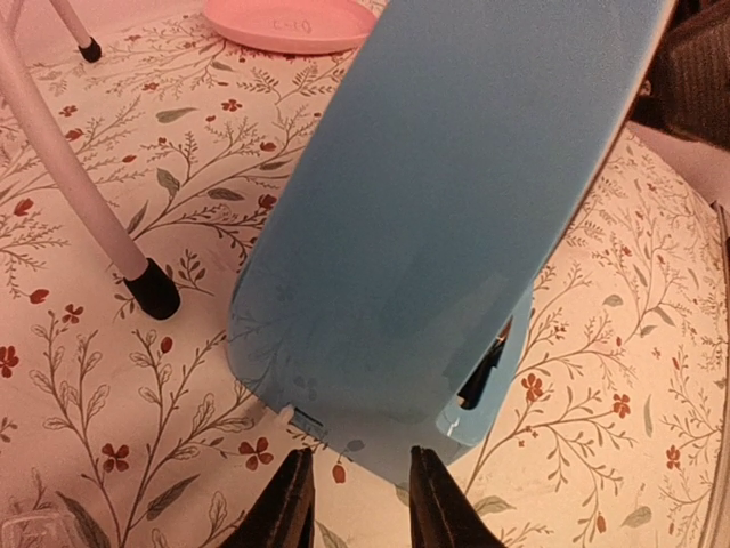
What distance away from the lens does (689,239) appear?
345 mm

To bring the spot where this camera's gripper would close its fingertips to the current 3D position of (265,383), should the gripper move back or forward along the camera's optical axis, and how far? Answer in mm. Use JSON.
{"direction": "forward", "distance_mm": 51}

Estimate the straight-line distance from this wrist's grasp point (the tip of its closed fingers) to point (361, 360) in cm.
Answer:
3.0

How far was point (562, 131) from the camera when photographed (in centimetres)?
6.3

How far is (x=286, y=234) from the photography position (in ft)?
0.321

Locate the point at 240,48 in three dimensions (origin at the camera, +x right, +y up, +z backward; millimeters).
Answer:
(-121, 220, -334)

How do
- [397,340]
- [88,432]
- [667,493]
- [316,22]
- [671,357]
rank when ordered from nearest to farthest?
[397,340], [88,432], [667,493], [671,357], [316,22]

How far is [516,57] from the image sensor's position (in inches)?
2.40

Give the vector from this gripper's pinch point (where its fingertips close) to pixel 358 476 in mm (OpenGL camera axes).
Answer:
(-2, -37, -57)

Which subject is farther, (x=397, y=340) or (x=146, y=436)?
(x=146, y=436)

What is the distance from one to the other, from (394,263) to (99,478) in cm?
15.1

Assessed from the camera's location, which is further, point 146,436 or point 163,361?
point 163,361

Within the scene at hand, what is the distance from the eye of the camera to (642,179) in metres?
0.388

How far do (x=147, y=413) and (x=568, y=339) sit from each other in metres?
0.235

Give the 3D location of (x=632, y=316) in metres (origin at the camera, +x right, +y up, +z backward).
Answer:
(0.206, -0.036, -0.245)

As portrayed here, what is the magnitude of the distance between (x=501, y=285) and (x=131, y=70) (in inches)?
14.41

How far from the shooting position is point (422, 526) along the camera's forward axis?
77 millimetres

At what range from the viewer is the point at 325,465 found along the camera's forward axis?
0.151 meters

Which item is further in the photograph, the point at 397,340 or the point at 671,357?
the point at 671,357

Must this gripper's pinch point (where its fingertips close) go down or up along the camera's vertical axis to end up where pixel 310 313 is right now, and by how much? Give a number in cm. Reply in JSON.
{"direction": "up", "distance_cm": 3.9}

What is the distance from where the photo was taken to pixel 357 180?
0.276ft

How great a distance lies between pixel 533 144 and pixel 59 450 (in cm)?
20.1

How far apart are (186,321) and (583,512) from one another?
227 millimetres

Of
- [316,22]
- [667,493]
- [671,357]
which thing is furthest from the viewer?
[316,22]

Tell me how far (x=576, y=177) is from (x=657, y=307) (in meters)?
0.286

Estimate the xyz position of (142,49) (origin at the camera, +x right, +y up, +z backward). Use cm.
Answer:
(-22.2, 22.1, -30.8)

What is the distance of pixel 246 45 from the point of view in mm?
326
